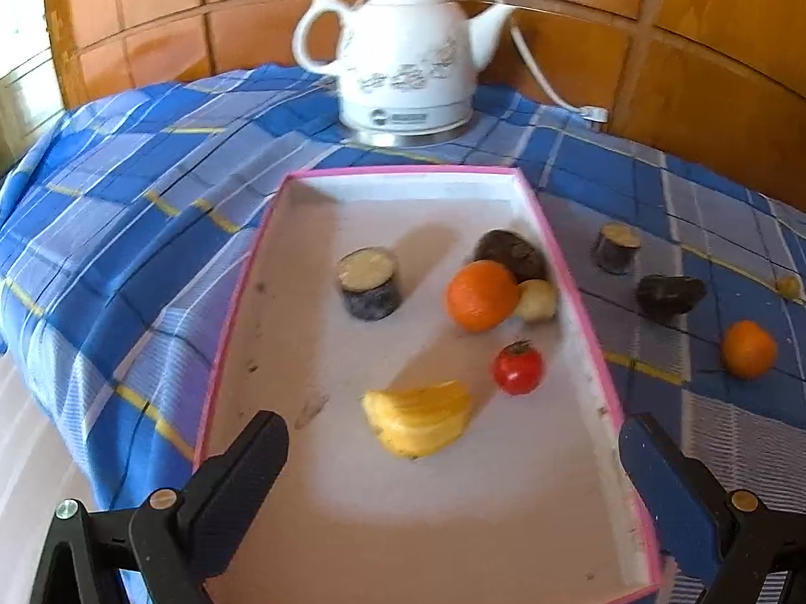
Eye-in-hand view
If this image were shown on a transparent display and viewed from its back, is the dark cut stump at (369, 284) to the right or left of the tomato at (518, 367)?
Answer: Right.
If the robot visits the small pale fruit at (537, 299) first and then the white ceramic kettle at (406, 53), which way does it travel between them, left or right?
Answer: Left.
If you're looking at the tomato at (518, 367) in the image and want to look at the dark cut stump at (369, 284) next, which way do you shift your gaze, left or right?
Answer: Left.
